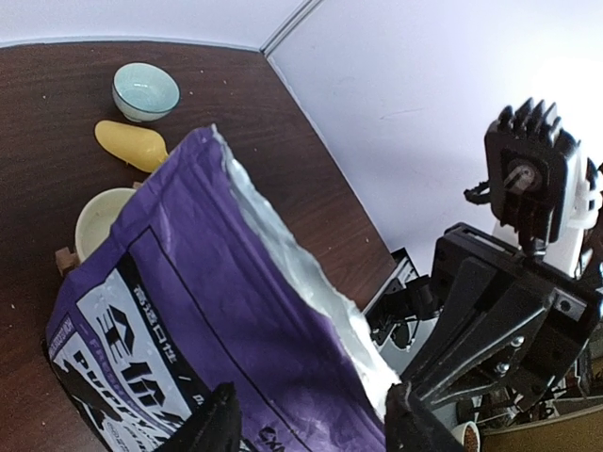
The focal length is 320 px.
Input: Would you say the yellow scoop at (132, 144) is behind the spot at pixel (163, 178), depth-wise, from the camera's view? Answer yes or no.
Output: Yes
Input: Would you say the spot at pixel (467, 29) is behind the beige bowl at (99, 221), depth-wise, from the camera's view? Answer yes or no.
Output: Yes
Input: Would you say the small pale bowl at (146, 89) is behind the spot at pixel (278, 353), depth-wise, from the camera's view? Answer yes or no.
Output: Yes
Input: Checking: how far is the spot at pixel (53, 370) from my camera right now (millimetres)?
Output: Roughly 236 mm
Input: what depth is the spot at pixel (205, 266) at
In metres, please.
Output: Roughly 0.109 m
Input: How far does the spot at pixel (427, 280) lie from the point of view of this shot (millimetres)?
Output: Roughly 595 mm
